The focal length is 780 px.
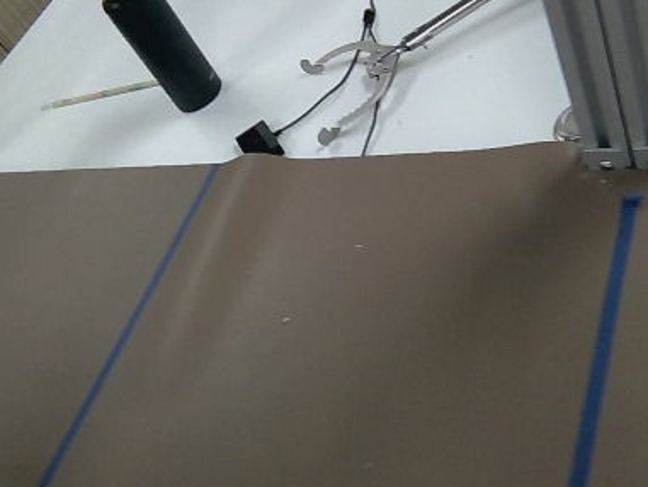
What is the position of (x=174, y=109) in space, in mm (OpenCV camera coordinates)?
(-208, -186, 1086)

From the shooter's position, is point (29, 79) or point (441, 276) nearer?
point (441, 276)

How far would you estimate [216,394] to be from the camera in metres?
0.603

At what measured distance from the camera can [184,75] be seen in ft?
3.365

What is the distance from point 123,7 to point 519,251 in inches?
24.53

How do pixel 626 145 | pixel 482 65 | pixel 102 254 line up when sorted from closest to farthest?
pixel 626 145 < pixel 102 254 < pixel 482 65

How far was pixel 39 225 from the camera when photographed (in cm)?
85.4

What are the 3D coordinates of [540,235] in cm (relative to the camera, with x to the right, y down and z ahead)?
(15.4, -0.6, 55.9)

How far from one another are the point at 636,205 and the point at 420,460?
8.97 inches

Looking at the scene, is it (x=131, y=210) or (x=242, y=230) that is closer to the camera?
(x=242, y=230)

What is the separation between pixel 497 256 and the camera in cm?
56.6

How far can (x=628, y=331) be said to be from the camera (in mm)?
488

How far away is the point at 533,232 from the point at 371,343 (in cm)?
14.1

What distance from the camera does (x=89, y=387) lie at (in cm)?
66.8

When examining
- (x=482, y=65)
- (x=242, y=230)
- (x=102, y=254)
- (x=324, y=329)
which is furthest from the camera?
(x=482, y=65)

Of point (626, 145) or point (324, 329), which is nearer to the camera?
point (626, 145)

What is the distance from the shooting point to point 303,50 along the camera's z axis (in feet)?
3.385

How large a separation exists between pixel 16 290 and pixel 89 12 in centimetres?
79.7

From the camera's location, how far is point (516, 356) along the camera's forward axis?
511 millimetres

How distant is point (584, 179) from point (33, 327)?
1.690 feet

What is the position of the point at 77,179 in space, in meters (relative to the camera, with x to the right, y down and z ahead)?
(-0.276, -0.072, 0.878)

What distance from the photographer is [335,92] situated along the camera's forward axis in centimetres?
94.4

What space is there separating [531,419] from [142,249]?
0.414 meters
